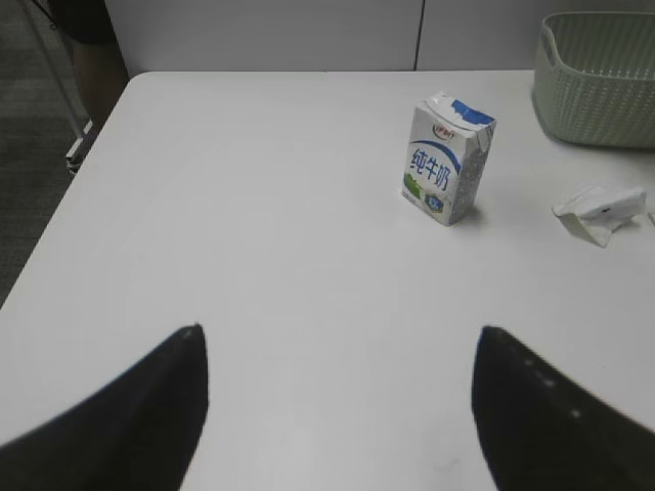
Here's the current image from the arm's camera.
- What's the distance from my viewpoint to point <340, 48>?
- 65.8 centimeters
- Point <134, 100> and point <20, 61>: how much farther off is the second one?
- 125.3 centimeters
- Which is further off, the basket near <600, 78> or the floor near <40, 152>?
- the floor
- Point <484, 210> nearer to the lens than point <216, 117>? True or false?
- true
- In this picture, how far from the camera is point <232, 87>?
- 64.8 centimeters
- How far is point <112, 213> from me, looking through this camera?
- 48.6 centimeters
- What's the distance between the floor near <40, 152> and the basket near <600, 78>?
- 152.1 centimeters
